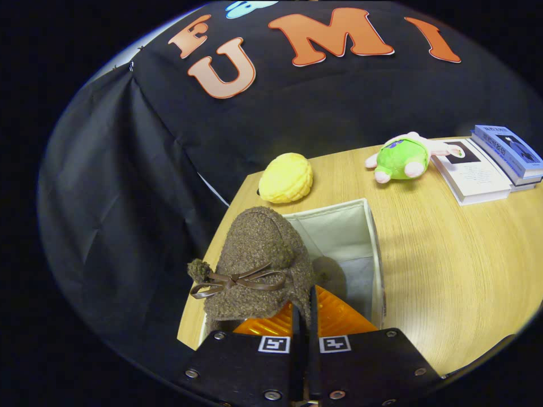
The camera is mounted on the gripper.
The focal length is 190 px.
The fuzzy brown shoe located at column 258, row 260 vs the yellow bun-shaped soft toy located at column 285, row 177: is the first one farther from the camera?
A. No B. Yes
A
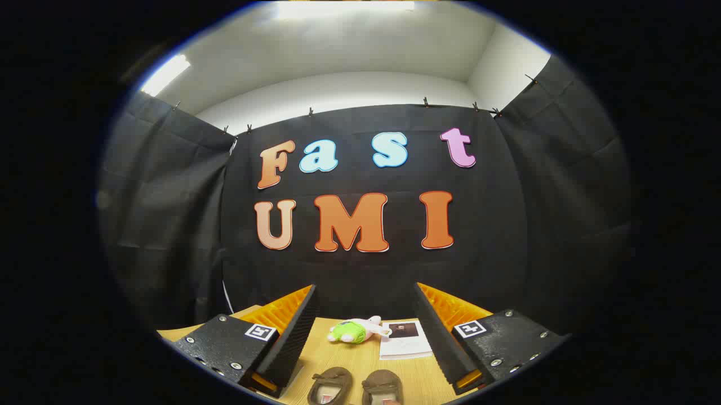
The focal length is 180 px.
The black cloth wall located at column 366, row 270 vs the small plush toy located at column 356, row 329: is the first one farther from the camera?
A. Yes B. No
A
